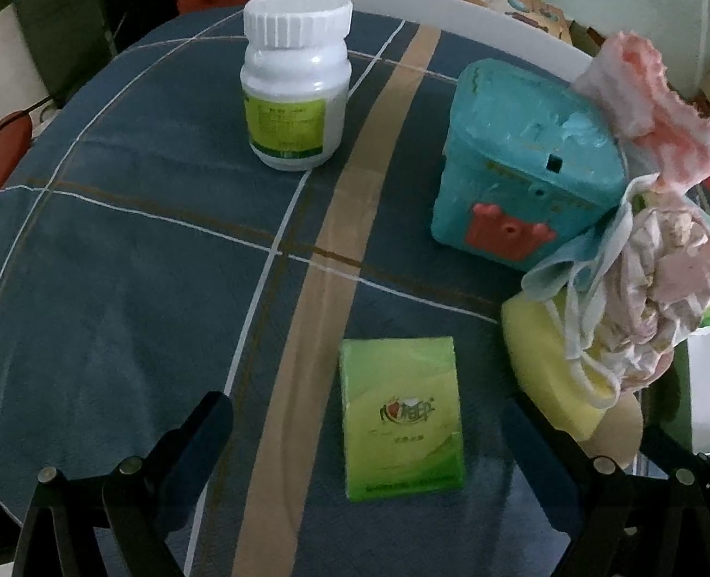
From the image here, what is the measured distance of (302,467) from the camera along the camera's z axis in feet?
0.419

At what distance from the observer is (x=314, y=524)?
117mm

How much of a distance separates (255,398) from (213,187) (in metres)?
0.124

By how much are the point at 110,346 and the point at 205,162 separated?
12.5 cm

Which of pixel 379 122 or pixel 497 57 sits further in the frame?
pixel 497 57

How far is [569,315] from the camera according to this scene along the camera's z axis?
0.107 metres

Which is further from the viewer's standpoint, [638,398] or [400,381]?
[638,398]

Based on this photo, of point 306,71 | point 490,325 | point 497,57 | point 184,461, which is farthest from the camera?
point 497,57

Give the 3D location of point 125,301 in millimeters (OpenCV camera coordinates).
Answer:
(-122, 6, 148)

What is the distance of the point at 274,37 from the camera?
0.370ft

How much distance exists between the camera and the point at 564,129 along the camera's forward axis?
106 millimetres

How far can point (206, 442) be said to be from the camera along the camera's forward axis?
0.084m

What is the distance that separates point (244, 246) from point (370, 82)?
6.90 inches

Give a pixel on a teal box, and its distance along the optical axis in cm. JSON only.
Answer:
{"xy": [524, 167], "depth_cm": 10.7}

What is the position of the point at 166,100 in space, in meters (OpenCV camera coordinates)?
(-0.156, -0.156, 0.212)

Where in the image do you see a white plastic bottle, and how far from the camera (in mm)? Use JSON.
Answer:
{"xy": [296, 91], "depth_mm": 140}

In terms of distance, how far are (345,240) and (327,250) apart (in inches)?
0.44

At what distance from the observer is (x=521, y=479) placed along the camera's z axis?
0.129 metres

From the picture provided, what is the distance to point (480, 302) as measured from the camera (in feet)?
0.544

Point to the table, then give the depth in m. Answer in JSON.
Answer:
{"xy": [111, 276], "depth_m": 0.152}

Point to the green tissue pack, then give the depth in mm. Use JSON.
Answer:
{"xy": [403, 434], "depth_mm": 117}
